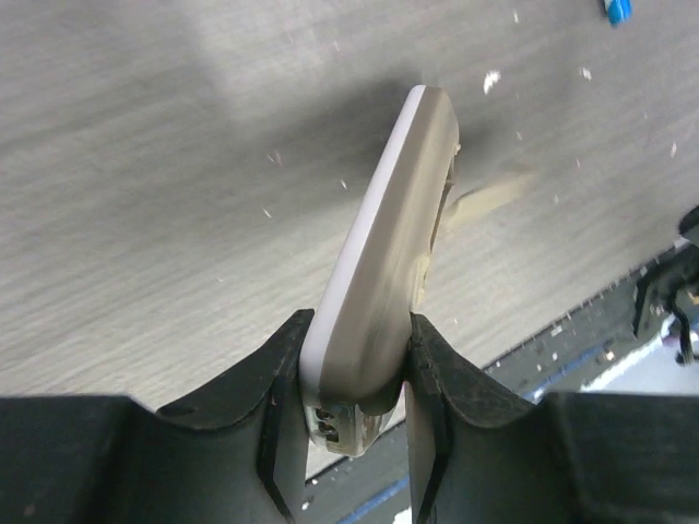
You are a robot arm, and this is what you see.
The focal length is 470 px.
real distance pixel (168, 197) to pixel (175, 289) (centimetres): 4
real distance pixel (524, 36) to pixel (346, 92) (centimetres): 9
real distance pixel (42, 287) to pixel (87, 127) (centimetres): 6
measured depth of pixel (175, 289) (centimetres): 18
